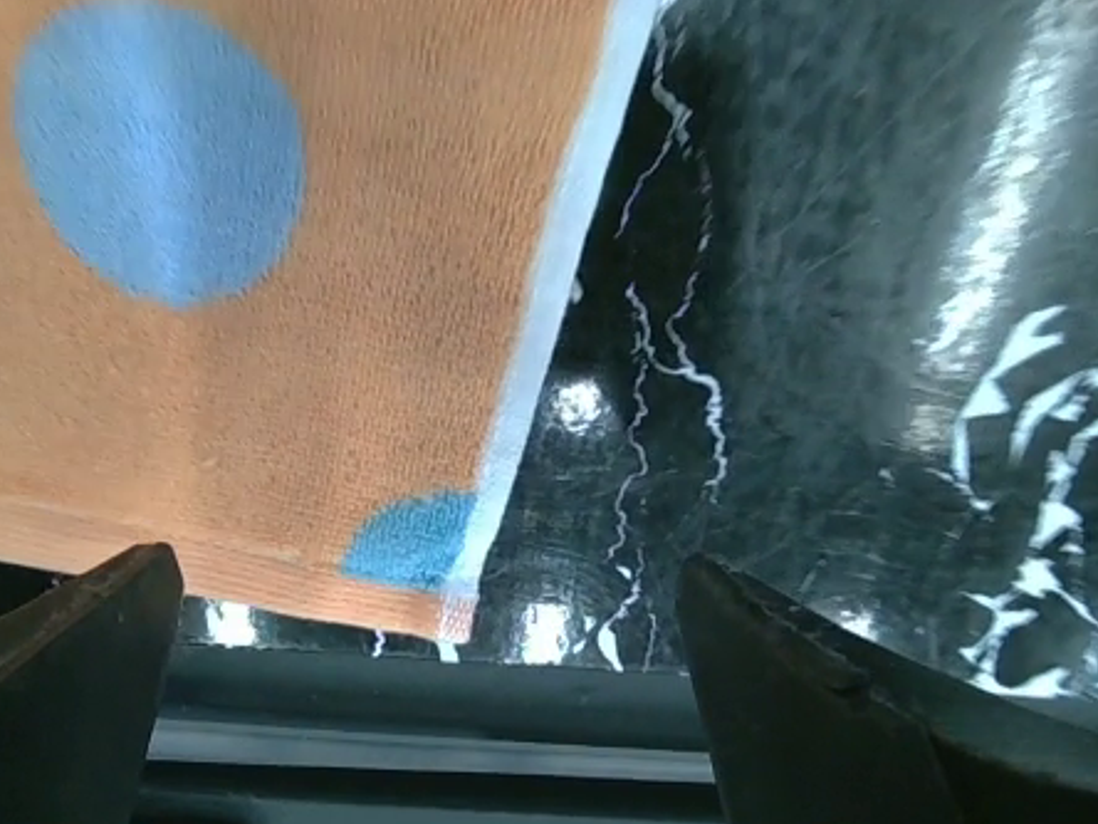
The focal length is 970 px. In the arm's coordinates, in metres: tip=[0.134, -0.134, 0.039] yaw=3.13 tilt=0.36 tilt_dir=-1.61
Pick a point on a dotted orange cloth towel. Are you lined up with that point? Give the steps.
Dotted orange cloth towel: at (107, 199)
Spot straight below the gripper: (426, 485)
Error right in the image ≈ -0.050 m
Error up in the image ≈ 0.050 m
Image right, in the arm's axes = (cos(yaw), sin(yaw)) = (cos(3.13), sin(3.13)) = (-1.000, 0.012)
Image up, in the arm's axes = (-sin(yaw), cos(yaw)) = (-0.012, -1.000)
Move = error right × image right + error up × image up = -0.050 × (-1.000, 0.012) + 0.050 × (-0.012, -1.000) = (0.049, -0.051) m
New position = tip + move = (0.134, -0.134) + (0.049, -0.051) = (0.183, -0.185) m
Length of the move = √(0.049² + (-0.051)²) = 0.071 m
Lined up (within 0.02 m)? 0.071 ≥ 0.02, so no
